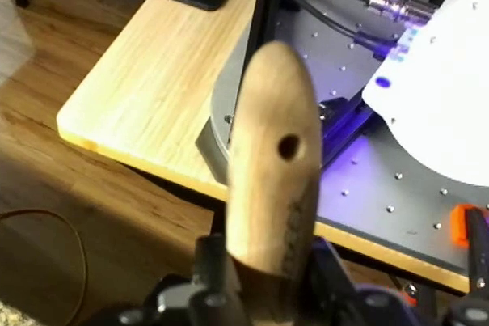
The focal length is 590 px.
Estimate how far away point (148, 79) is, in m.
0.597
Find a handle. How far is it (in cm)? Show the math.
Pixel: (276, 124)
Edges: (228, 195), (316, 203)
Span in pixels = sqrt((316 - 228)^2 + (203 - 195)^2) = 88 px
True span ≈ 2.2 cm
Distance from the camera = focal length * true span / span in pixels = 590 * 2.2 / 88 = 14.8 cm
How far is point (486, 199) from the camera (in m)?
0.516
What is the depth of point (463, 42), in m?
0.442
